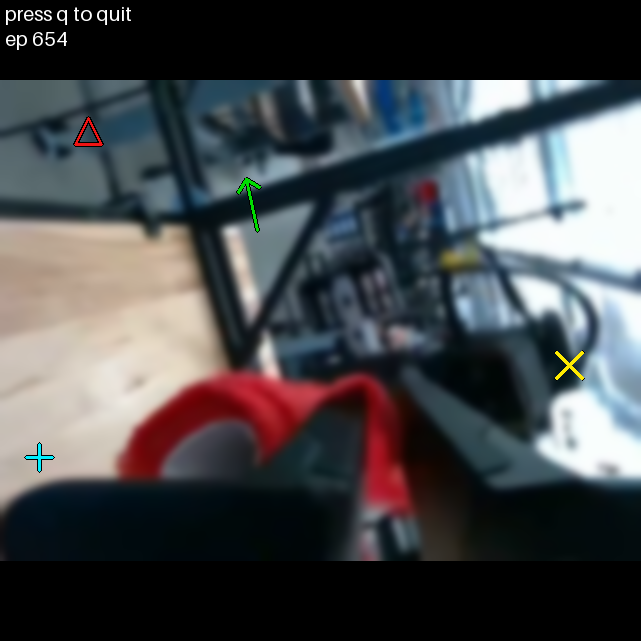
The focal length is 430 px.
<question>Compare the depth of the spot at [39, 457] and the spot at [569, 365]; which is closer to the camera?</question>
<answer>spot at [569, 365]</answer>
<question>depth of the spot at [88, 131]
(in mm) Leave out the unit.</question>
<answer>1477</answer>
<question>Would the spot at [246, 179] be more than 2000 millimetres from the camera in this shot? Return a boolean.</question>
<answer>true</answer>
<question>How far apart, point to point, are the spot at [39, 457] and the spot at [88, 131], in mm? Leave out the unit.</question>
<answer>1454</answer>
